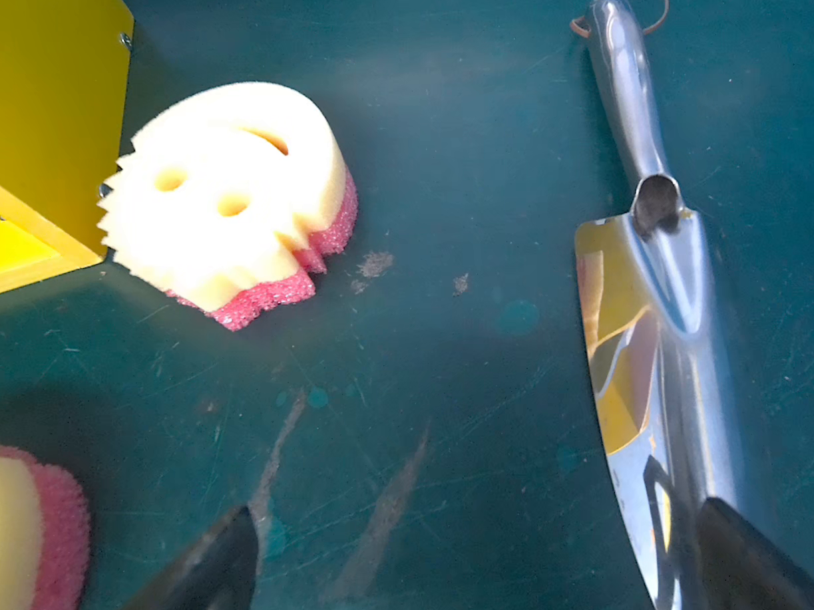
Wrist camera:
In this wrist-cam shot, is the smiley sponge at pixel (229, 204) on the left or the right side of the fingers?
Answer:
Left.
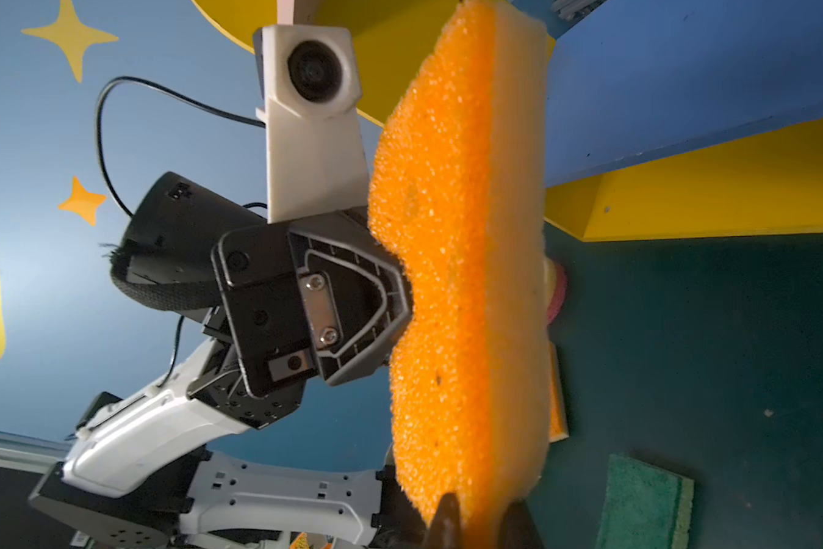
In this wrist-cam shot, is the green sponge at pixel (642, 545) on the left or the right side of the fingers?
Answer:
Right.
